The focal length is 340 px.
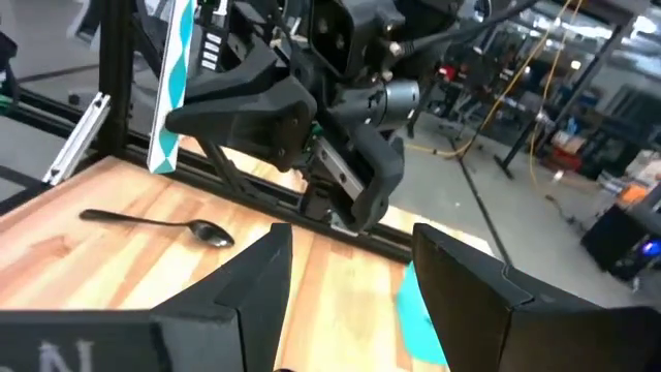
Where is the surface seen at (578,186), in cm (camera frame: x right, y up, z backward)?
(337.9, -5.5, -448.5)

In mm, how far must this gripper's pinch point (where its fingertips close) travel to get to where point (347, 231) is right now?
480

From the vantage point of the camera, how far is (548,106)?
4054 mm

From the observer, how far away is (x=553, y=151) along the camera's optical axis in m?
4.383

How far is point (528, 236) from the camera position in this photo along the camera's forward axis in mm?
2880

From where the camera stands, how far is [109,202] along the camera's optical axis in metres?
0.480

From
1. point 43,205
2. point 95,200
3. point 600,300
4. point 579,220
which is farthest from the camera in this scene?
point 579,220

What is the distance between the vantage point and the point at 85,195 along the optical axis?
1.552 ft

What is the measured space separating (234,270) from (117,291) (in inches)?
15.10

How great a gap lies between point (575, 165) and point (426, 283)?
540.4 centimetres

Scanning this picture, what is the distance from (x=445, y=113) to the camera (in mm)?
4258

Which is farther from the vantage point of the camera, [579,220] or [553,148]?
[553,148]

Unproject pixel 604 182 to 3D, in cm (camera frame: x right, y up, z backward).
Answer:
(365.5, 0.1, -439.2)

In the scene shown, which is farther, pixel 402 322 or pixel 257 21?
pixel 402 322

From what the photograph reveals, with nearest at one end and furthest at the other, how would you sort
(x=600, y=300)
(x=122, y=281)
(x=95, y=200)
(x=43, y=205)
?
(x=122, y=281) → (x=43, y=205) → (x=95, y=200) → (x=600, y=300)

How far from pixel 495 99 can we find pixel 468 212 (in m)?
1.653

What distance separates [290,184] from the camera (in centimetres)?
67.2

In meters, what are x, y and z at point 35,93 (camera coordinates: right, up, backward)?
(-0.531, 0.161, -0.602)

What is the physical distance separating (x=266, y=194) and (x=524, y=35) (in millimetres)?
4199

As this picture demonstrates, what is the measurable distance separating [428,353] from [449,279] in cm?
41.8

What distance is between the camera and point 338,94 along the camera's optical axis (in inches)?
8.41

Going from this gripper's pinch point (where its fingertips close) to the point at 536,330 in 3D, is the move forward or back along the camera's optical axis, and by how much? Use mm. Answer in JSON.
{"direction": "back", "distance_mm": 57}

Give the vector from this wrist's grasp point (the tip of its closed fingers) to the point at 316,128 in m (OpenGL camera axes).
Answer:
(-0.018, 0.051, -0.096)

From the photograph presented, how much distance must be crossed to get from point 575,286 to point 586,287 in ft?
0.373

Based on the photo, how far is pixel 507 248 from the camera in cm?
256.7

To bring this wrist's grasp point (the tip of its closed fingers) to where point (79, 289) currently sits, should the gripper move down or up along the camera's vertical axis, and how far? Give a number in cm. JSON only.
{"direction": "down", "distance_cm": 9.8}

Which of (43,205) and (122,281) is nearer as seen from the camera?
(122,281)
